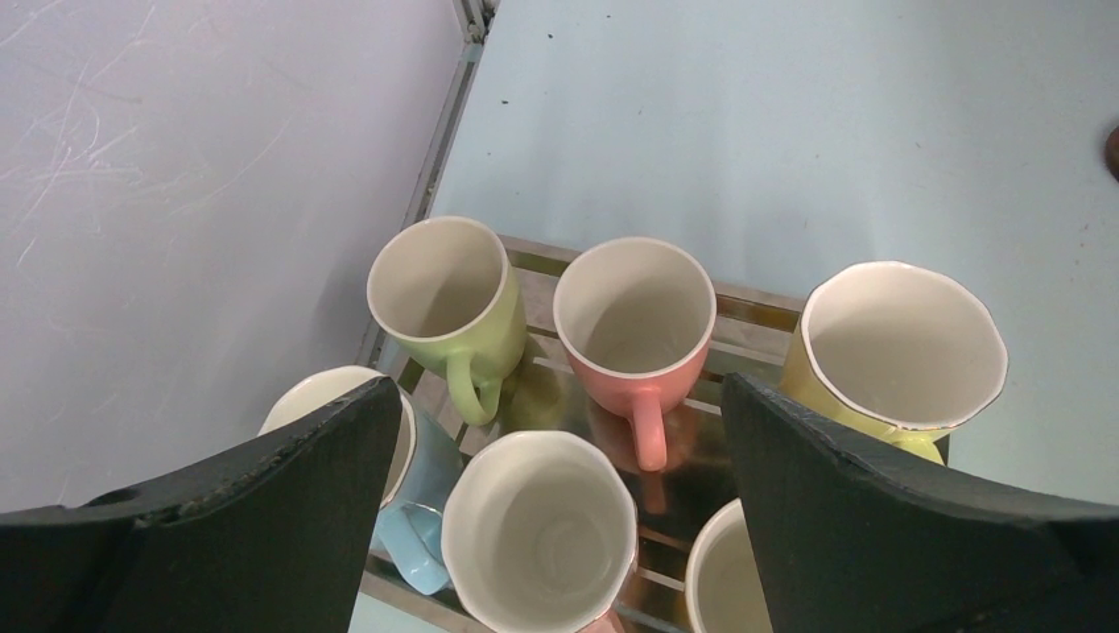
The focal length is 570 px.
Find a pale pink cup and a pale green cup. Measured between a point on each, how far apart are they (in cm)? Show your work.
Pale pink cup: at (539, 532), depth ≈ 33.5 cm
Pale green cup: at (441, 282), depth ≈ 37.0 cm
Gap in the image plane ≈ 16.3 cm
Depth gap = 37.0 - 33.5 = 3.5 cm
Total distance = sqrt(gap in the image plane^2 + depth gap^2) = sqrt(16.3^2 + 3.5^2) = 16.7 cm
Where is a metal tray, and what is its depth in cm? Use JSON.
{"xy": [758, 318], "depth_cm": 38.2}
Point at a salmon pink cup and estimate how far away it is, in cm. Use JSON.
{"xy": [638, 310], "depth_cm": 35.5}
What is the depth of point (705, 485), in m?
0.339
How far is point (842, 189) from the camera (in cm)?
42.2
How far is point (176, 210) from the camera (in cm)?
30.5
